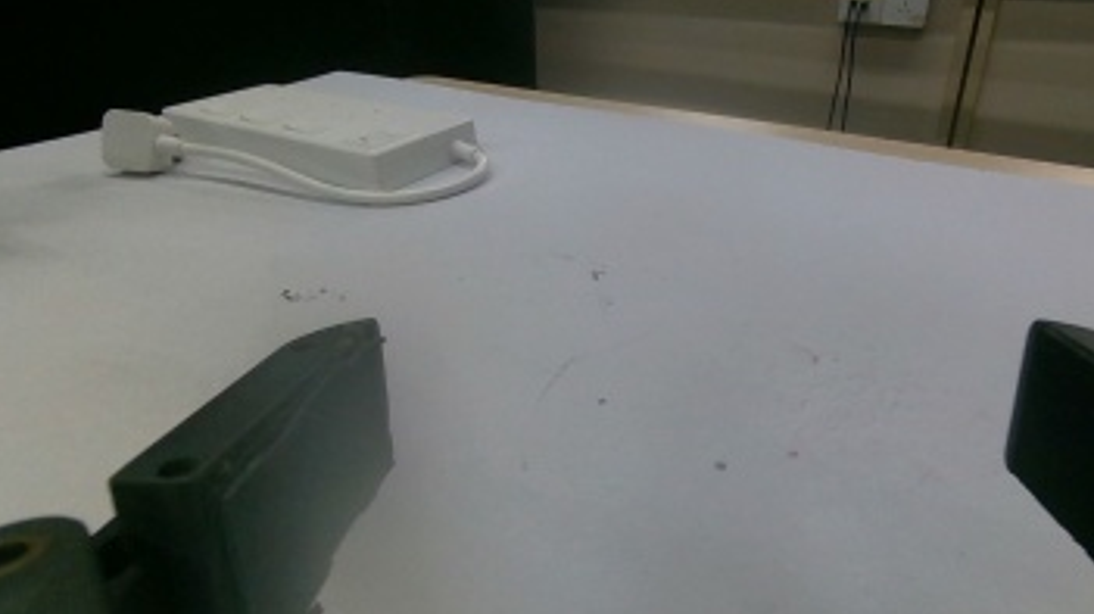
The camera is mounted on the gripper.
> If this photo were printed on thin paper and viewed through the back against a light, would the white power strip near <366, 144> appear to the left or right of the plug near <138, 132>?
left
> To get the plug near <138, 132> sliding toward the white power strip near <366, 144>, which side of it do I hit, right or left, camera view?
left
